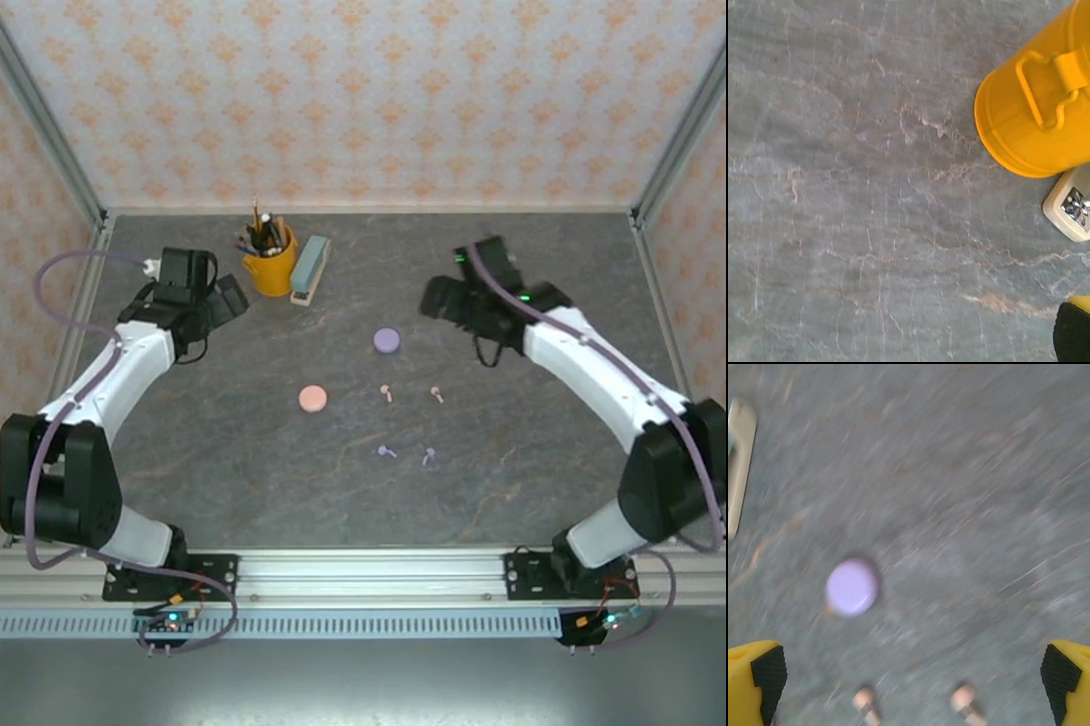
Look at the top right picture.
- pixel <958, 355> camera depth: 235 mm
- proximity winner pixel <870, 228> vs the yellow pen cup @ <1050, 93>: The yellow pen cup @ <1050, 93>
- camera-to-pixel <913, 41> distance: 274 mm
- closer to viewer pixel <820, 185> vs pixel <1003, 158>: Pixel <820, 185>
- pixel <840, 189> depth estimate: 233 mm
